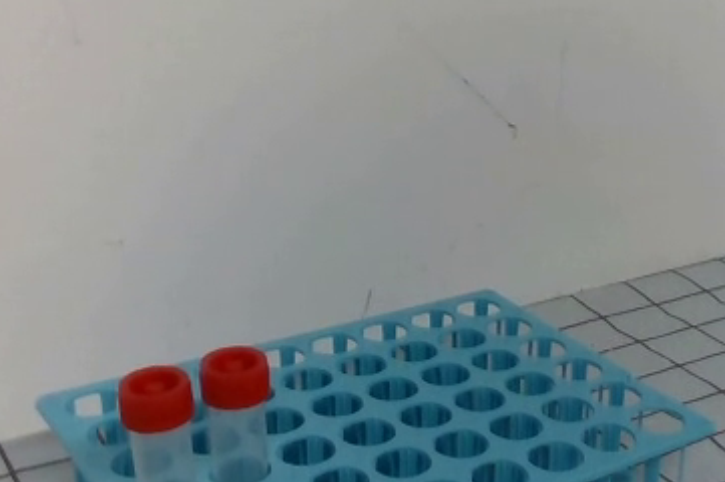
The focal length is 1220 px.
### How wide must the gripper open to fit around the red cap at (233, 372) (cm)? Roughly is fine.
3

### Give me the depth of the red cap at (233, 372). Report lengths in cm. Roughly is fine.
54

